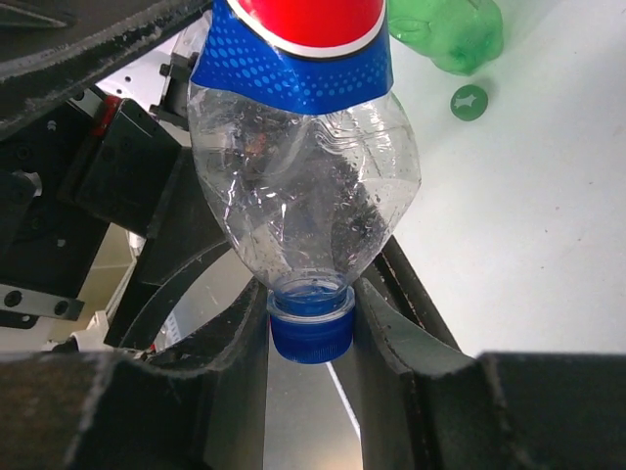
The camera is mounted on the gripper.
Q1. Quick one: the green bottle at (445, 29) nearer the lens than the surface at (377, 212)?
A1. no

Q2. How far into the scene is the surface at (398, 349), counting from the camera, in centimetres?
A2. about 7.7 cm

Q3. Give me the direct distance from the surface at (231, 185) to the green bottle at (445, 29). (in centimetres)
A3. about 24.4 cm

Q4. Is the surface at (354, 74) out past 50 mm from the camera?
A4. yes

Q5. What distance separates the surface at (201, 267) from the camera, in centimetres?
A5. about 17.7 cm

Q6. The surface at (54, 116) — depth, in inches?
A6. about 5.7 in

